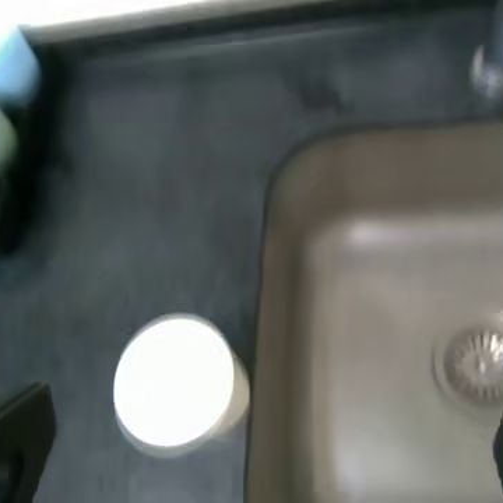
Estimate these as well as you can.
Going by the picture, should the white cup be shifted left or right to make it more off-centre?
left
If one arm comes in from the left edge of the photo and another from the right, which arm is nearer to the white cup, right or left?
left
